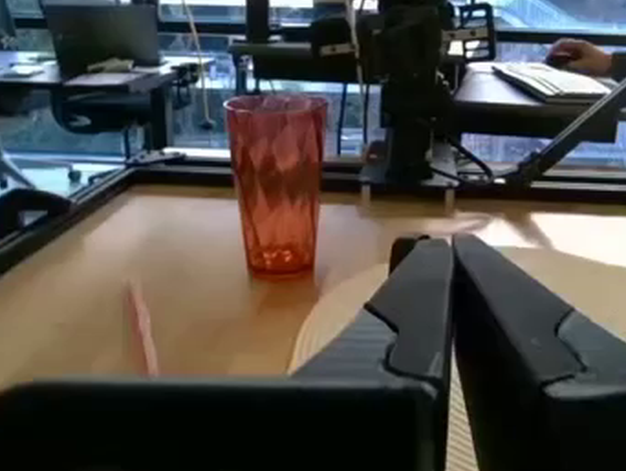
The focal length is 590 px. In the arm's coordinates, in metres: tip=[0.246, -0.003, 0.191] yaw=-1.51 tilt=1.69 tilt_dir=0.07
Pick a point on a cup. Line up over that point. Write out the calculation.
Cup: pixel (277, 182)
Spot straight below the gripper: below the picture
Error right in the picture: about -0.103 m
Error up in the picture: about 0.395 m
Picture right, in the arm's axes = (cos(yaw), sin(yaw)) = (cos(-1.51), sin(-1.51)) = (0.061, -0.998)
Picture up, in the arm's axes = (-sin(yaw), cos(yaw)) = (0.998, 0.061)
Move = error right * picture right + error up * picture up = -0.103 * (0.061, -0.998) + 0.395 * (0.998, 0.061) = (0.388, 0.127) m
Goal = tip + move = (0.246, -0.003) + (0.388, 0.127) = (0.634, 0.124) m
Distance to move = sqrt(0.388^2 + 0.127^2) = 0.408 m
Already lined up (within 0.02 m)? 0.408 >= 0.02, so no
